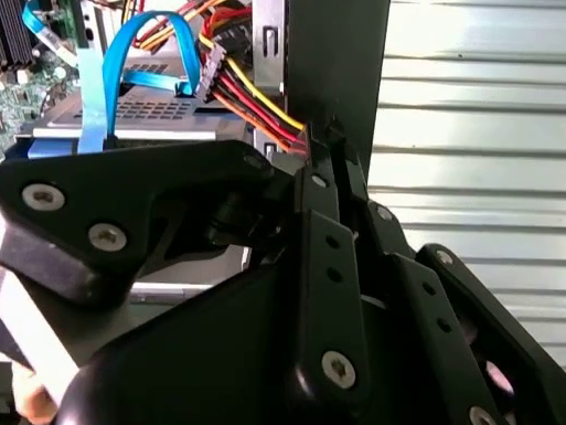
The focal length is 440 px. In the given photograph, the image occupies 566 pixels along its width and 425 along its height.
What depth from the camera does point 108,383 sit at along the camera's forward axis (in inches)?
2.26

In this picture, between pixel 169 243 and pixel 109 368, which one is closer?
pixel 109 368

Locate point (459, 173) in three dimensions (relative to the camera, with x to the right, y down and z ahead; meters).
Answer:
(0.159, -0.035, 0.389)

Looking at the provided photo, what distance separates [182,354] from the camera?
66 mm

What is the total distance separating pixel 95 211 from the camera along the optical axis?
0.076 metres

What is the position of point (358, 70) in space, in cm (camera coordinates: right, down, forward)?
(2.9, -5.4, 16.4)

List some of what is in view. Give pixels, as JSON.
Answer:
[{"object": "wires", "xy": [244, 93]}]

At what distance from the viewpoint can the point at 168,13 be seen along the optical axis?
0.191m

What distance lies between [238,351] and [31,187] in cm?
4.4

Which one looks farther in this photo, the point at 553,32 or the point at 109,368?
the point at 553,32

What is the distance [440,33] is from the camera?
0.319 m

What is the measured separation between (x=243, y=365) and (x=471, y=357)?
44 mm

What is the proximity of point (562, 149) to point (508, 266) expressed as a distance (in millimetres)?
134

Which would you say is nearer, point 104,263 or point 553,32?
point 104,263

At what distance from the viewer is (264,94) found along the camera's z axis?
0.549 feet

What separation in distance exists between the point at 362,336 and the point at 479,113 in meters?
0.334

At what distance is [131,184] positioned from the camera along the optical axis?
85mm

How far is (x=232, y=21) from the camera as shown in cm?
17.7
